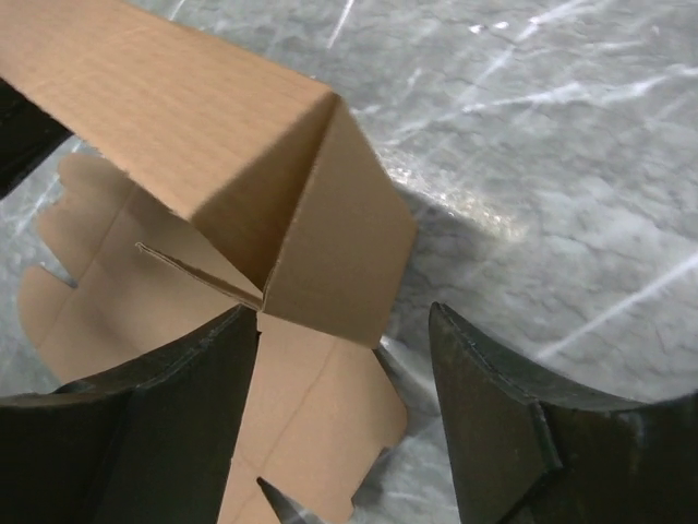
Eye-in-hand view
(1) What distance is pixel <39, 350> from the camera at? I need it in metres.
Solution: 0.294m
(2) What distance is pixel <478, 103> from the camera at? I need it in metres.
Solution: 0.181m
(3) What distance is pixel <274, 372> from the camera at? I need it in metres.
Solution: 0.208m
